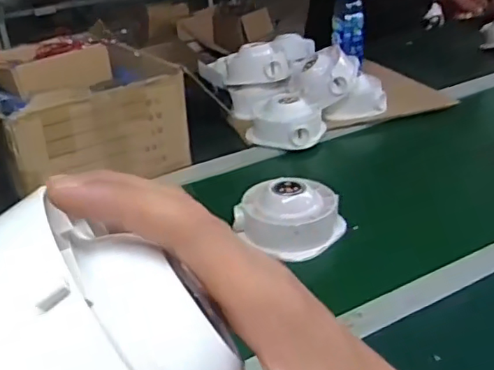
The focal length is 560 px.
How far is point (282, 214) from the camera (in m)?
0.740
